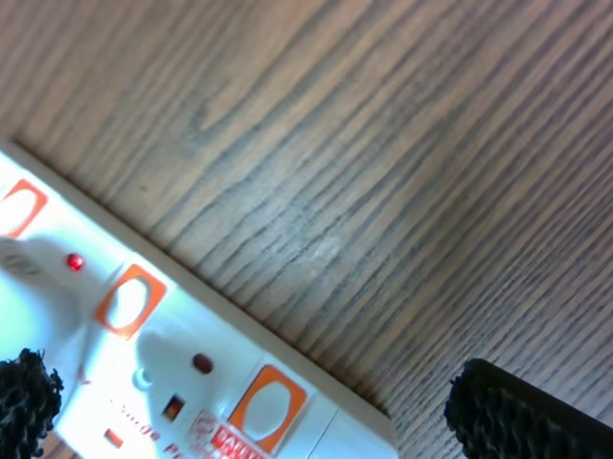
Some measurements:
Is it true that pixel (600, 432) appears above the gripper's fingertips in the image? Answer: no
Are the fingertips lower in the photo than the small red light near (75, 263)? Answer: yes
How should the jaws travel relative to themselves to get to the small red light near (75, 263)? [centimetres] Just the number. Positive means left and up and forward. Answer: 6.1, 0.4, 4.7
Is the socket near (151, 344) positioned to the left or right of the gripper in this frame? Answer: left
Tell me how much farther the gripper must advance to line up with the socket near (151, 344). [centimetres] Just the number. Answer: 3.0
